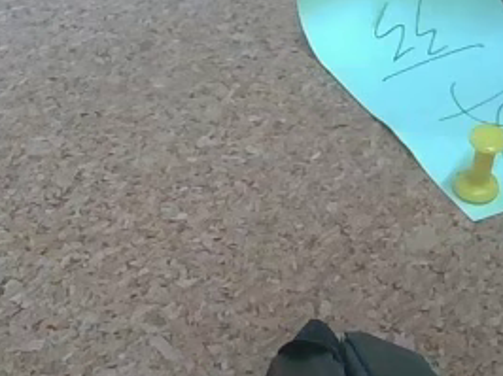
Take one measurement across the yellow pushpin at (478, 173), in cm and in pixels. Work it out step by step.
True span ≈ 1.4 cm
Edges: (472, 203), (488, 125)
Span in pixels = √((488 − 472)² + (203 − 125)²) = 80 px
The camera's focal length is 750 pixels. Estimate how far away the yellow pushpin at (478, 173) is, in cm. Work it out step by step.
Distance from the camera = focal length × true span ÷ span in pixels = 750 × 1.4 ÷ 80 = 13.1 cm
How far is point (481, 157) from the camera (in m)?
0.13
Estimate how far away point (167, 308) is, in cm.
11.4
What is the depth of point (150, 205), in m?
0.13
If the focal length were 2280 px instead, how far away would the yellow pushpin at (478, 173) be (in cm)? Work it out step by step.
Distance from the camera = focal length × true span ÷ span in pixels = 2280 × 1.4 ÷ 80 = 39.9 cm
